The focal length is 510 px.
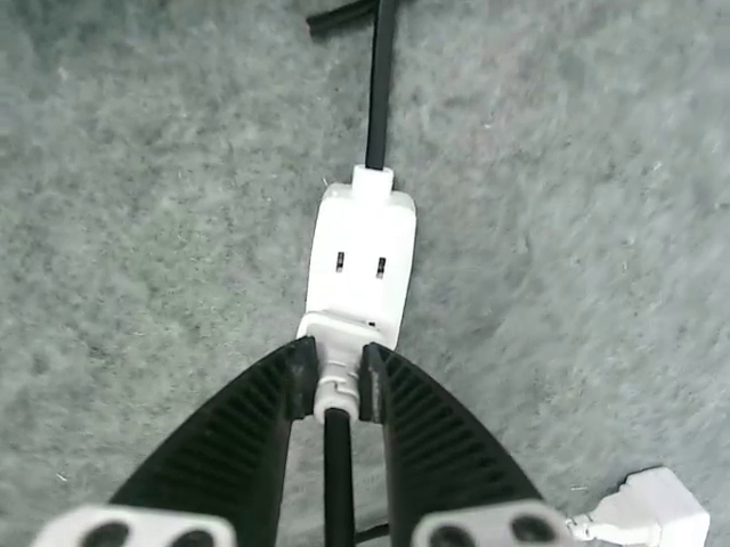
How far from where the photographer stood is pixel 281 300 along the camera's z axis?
170 mm

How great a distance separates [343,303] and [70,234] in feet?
0.273

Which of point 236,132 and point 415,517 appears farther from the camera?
point 236,132

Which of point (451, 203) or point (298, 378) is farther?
point (451, 203)

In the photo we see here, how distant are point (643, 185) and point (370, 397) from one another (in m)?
0.116

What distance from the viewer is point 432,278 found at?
0.565 feet

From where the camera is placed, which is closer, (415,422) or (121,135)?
(415,422)

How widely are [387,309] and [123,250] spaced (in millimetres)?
82

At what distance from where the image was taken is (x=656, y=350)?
0.652 feet

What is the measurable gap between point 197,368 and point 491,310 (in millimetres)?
103

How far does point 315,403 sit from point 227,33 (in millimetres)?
97

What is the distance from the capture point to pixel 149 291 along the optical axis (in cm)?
16.2

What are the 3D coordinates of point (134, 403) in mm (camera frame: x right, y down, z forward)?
(-84, 45, 179)

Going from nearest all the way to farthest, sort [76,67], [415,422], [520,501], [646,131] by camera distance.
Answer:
[520,501] < [415,422] < [76,67] < [646,131]

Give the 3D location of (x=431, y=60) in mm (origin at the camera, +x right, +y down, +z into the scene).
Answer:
(15, -59, 143)

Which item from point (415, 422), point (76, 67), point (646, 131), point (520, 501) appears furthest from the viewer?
point (646, 131)

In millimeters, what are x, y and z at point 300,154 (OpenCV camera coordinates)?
(-22, -35, 150)

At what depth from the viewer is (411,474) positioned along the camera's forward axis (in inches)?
3.48

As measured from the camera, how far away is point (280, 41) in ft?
0.449

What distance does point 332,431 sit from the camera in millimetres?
109

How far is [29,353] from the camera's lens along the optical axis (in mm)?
166

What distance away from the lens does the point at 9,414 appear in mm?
175

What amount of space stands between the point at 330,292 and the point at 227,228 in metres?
0.040
